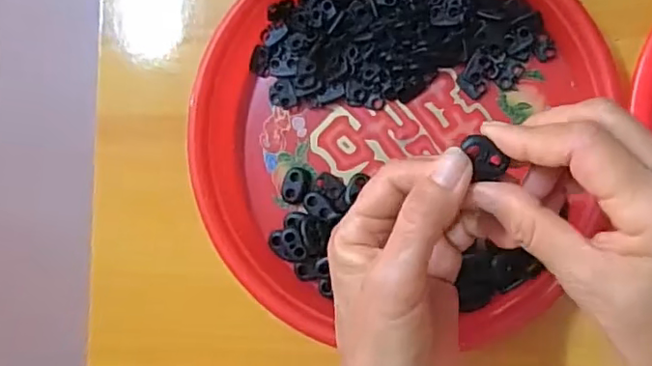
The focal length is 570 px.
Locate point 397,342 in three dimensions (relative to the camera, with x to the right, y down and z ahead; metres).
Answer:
(0.029, 0.064, 0.232)

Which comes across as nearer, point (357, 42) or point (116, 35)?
point (357, 42)

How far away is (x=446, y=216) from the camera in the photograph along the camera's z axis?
230 mm

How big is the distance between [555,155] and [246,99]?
21.2 cm

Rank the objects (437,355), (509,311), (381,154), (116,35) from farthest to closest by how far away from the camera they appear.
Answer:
1. (116,35)
2. (381,154)
3. (509,311)
4. (437,355)

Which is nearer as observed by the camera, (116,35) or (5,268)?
(116,35)

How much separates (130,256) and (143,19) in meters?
0.16

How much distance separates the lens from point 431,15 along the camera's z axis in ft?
1.05

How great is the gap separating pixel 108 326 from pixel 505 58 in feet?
1.01

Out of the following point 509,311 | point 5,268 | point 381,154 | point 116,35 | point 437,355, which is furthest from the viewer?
point 5,268

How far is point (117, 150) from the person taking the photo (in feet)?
1.34

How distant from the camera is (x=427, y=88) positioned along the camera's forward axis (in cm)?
33.6

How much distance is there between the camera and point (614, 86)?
0.29m

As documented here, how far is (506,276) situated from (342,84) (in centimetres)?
14.7

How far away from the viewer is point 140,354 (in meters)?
0.43

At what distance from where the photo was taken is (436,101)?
335mm

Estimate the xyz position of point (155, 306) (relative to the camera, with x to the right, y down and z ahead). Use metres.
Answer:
(-0.119, 0.087, 0.442)

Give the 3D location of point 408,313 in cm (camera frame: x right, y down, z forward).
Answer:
(3.4, 5.2, 23.3)

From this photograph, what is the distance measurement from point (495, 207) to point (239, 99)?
0.19 meters

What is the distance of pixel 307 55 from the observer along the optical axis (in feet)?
1.13

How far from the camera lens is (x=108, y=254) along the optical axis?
1.345 feet

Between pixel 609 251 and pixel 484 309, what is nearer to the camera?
pixel 609 251
